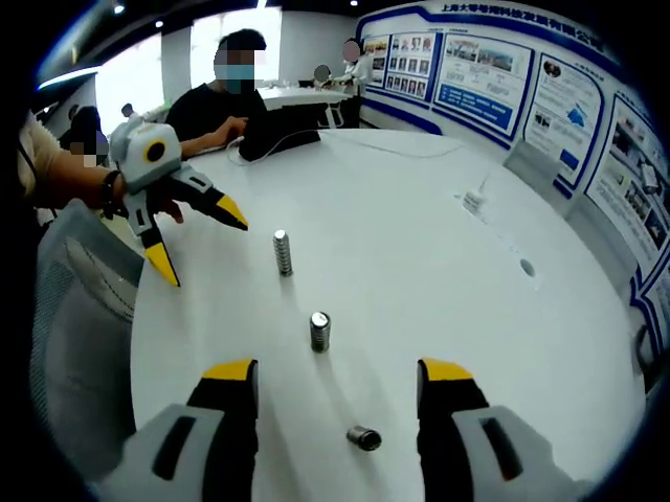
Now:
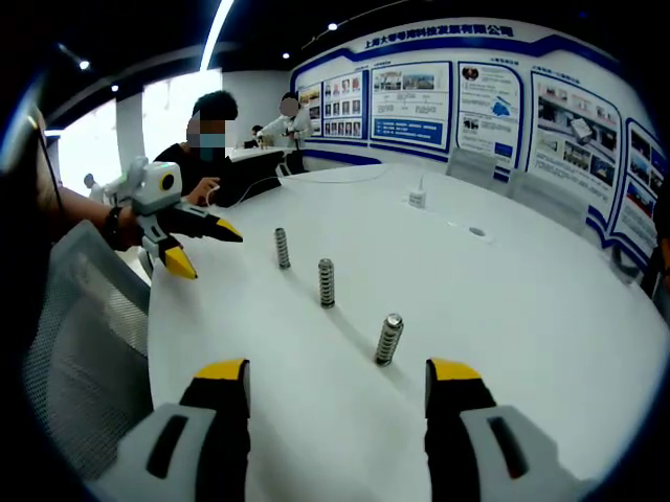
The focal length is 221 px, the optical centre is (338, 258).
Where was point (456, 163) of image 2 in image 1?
[518, 156]
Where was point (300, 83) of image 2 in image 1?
[367, 31]
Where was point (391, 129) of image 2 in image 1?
[457, 98]
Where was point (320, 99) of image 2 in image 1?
[387, 52]
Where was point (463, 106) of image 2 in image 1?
[538, 99]
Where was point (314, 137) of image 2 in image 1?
[374, 87]
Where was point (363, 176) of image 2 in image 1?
[419, 151]
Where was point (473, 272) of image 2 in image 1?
[507, 333]
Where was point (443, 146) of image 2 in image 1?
[508, 133]
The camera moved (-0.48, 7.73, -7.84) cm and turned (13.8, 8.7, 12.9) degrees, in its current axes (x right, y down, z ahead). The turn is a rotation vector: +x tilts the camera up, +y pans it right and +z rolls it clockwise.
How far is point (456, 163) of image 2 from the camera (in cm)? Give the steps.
Match in image 1: (518, 156)
Lens distortion: too large to triangulate
Depth ≈ 163.4 cm
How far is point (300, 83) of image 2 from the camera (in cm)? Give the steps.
Match in image 1: (367, 31)
Lens distortion: too large to triangulate
Depth ≈ 327.5 cm
